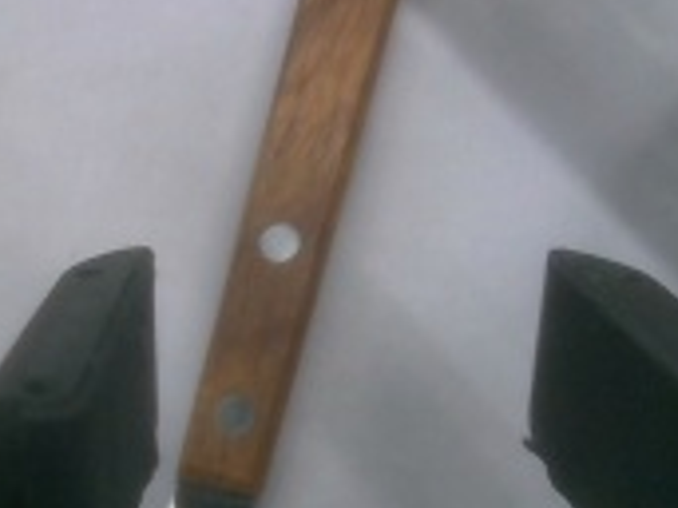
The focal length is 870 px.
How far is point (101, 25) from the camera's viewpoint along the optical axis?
0.495 ft

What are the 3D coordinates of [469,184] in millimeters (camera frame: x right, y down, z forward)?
(22, -12, 148)

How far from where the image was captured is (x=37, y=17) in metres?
0.151

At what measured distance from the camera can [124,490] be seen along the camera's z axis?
83 mm

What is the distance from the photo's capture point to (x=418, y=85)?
5.96 inches

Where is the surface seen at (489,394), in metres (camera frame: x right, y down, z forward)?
(0.024, 0.023, 0.142)

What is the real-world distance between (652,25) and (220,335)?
0.093 m

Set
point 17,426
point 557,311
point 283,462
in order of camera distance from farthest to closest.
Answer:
1. point 283,462
2. point 557,311
3. point 17,426

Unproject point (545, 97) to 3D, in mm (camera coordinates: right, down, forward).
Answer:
(35, -27, 152)

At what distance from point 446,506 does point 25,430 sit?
86 mm

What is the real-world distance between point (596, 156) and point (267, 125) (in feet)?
0.186

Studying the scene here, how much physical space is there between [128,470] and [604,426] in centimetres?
4.7

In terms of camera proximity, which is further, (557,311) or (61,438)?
(557,311)

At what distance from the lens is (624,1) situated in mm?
156

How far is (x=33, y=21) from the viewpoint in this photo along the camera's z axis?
0.494 feet

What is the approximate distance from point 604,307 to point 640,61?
3.17 inches

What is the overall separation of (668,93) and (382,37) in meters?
0.051

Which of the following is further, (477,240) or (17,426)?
(477,240)

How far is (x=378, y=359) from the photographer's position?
14.2cm

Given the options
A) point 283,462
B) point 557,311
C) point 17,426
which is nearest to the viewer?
point 17,426

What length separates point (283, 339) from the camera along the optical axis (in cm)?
12.9

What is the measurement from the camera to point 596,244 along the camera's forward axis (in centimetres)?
14.7
